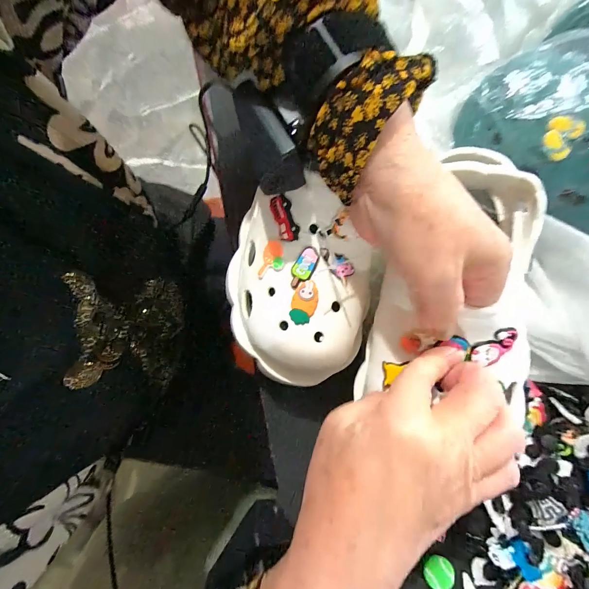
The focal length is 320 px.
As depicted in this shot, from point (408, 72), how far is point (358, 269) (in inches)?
4.57

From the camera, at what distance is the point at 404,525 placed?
143 millimetres

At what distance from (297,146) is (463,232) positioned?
0.111 metres

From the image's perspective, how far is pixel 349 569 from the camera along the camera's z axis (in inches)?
5.48

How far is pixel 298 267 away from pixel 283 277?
13mm

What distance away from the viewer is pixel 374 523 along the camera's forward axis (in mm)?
142

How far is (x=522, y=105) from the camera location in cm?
24.0

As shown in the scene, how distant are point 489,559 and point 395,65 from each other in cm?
36.1

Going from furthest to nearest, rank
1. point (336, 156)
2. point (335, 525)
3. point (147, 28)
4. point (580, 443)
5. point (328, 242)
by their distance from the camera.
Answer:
point (147, 28) > point (580, 443) > point (328, 242) > point (336, 156) > point (335, 525)

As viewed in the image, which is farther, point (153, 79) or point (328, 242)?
point (153, 79)

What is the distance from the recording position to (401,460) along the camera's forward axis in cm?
14.4

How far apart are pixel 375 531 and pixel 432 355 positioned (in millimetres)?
100

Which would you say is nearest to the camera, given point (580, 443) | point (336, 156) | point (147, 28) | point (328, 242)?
point (336, 156)

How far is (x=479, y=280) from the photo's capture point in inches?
6.80

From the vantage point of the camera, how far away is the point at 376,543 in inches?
5.56

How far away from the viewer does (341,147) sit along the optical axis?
16.4 centimetres

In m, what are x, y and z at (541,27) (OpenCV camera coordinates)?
(0.224, -0.242, 0.288)

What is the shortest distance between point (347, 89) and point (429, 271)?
98mm

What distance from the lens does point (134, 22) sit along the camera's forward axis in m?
1.250

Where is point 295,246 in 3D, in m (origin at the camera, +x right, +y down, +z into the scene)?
(0.001, -0.035, 0.227)

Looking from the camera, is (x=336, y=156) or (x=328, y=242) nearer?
(x=336, y=156)

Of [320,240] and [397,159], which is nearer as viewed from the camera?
[397,159]

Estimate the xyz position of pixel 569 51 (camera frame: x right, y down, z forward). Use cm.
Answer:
(20.3, -18.0, 23.4)
